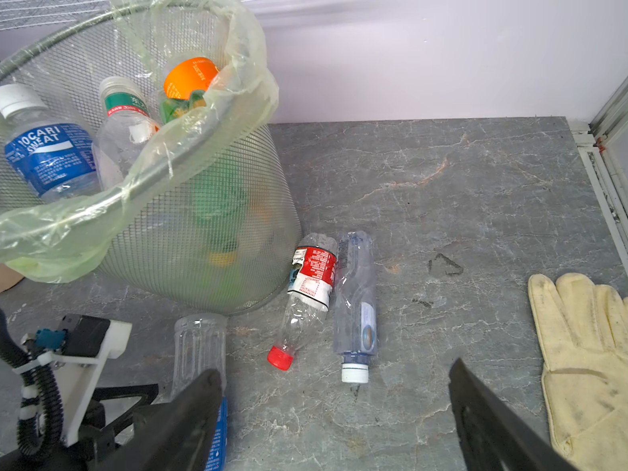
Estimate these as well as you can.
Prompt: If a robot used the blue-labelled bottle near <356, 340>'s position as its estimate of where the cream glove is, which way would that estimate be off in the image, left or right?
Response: left

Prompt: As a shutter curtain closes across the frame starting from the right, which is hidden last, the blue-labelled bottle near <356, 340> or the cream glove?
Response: the blue-labelled bottle

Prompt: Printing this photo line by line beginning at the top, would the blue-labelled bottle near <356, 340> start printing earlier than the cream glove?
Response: yes

